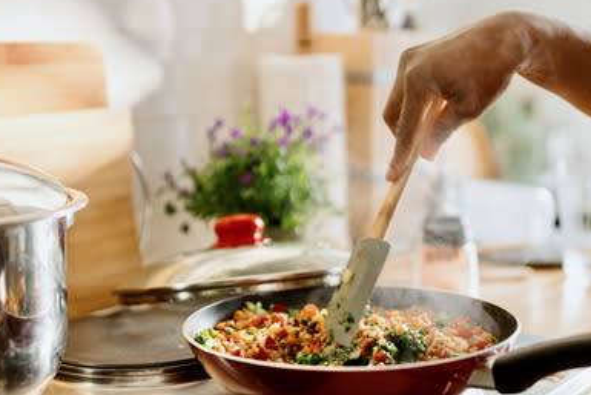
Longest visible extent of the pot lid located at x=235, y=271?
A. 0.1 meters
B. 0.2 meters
B. 0.2 meters
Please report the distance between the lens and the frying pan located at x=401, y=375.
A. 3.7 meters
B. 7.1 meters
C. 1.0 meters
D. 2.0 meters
C. 1.0 meters
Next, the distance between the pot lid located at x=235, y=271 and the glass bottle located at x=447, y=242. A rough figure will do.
0.3 meters.
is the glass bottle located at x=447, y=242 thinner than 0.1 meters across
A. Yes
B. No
A. Yes
